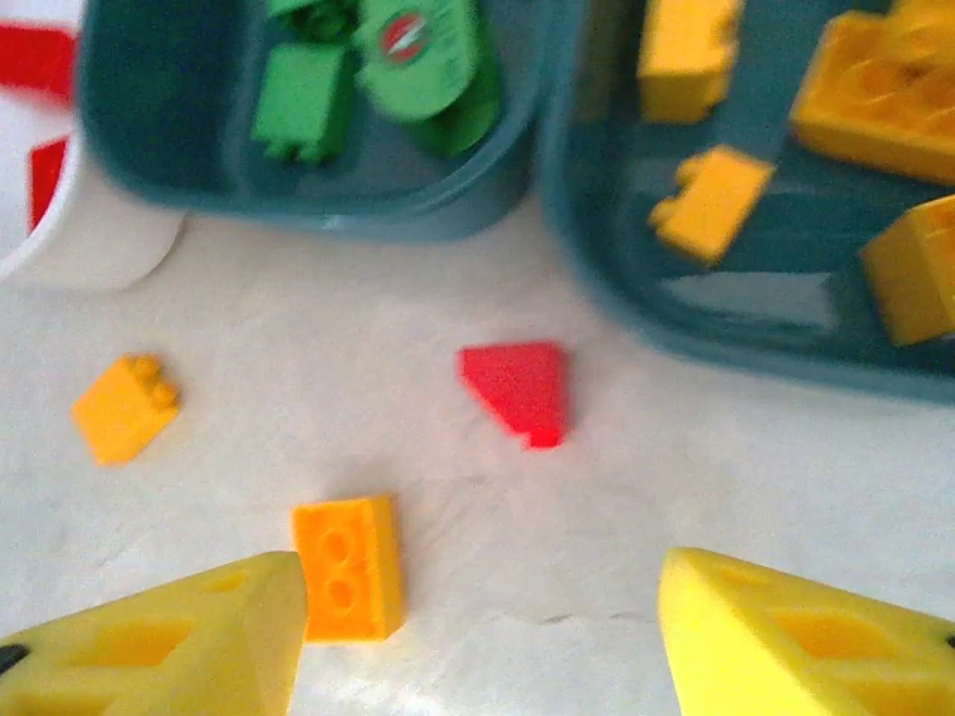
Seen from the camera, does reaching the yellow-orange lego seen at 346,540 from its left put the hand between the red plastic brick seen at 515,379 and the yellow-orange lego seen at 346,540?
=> no
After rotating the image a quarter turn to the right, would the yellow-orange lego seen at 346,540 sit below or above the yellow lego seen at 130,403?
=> below
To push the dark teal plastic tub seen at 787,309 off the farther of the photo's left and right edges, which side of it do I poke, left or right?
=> right
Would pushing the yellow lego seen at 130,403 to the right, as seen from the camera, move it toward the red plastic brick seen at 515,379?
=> yes
